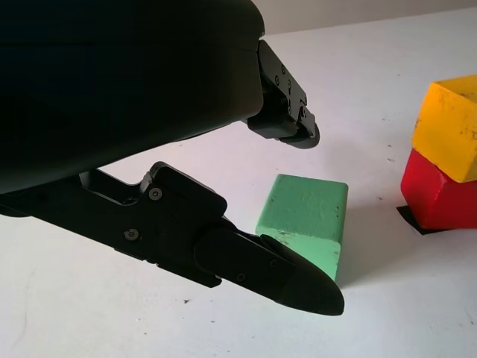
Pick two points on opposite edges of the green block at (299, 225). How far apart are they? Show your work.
Physical size: about 4.5 cm
Edges: (259, 220), (343, 232)
Apparent size = sqrt((343 - 259)^2 + (232 - 220)^2) = 85 px
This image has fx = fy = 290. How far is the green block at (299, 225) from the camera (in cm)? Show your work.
Distance from the camera = focal length * physical size / apparent size = 290 * 4.5 / 85 = 15.4 cm
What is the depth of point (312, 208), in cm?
16.5
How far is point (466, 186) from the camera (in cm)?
17.6
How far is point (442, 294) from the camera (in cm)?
17.3
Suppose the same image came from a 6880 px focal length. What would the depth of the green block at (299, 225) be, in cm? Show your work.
Distance from the camera = focal length * physical size / apparent size = 6880 * 4.5 / 85 = 364.2 cm
